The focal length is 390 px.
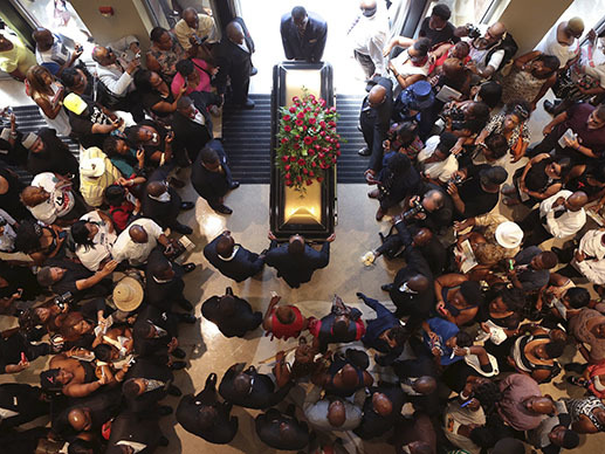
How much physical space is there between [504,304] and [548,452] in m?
1.59

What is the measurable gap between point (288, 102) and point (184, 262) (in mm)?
2627

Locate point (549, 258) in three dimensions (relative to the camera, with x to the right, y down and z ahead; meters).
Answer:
(2.45, 0.31, 3.99)

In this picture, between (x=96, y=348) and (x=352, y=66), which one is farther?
(x=352, y=66)

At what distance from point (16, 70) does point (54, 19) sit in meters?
1.41

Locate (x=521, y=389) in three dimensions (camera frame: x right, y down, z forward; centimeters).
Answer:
(212, 158, 390)

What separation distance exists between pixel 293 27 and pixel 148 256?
351 cm

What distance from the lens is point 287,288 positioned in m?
5.35

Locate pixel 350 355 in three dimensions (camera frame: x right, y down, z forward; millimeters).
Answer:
(474, 1277, 3936)

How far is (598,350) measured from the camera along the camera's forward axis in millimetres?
4304

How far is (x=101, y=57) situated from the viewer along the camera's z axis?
4754mm

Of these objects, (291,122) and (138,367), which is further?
(291,122)

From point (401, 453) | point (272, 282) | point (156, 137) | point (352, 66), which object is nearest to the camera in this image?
point (401, 453)

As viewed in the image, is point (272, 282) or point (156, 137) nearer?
point (156, 137)

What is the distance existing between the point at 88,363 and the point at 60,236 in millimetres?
1546

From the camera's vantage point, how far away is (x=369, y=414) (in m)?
3.85

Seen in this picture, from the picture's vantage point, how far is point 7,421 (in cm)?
383

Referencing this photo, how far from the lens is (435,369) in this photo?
4.09 m

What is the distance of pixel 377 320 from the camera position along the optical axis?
435 cm

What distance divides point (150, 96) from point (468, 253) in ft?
14.0

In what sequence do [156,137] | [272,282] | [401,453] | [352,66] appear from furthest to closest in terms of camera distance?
1. [352,66]
2. [272,282]
3. [156,137]
4. [401,453]

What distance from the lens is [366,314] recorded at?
525 cm

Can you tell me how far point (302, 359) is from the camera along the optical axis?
3838mm
